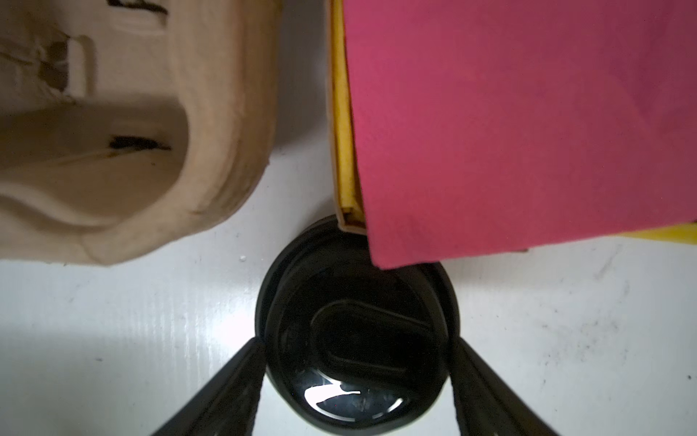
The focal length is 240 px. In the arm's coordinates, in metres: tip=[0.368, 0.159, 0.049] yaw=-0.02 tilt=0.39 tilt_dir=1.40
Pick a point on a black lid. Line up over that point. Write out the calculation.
Black lid: pixel (354, 317)
Going straight down, the gripper lands at: (354, 350)
Offset right in the picture ≈ 0.001 m
Offset up in the picture ≈ 0.013 m
Picture right, in the arm's axes = (cos(yaw), sin(yaw)) = (cos(-0.02), sin(-0.02)) = (1.000, -0.020)
Picture up, in the arm's axes = (-sin(yaw), cos(yaw)) = (0.020, 1.000)
Move = offset right × picture right + offset up × picture up = 0.001 × (1.000, -0.020) + 0.013 × (0.020, 1.000) = (0.001, 0.013) m
New position = tip + move = (0.368, 0.159) + (0.001, 0.013) = (0.369, 0.172) m
Length of the move = √(0.001² + 0.013²) = 0.013 m
Lined up to begin with (within 0.02 m)? 0.013 < 0.02, so yes
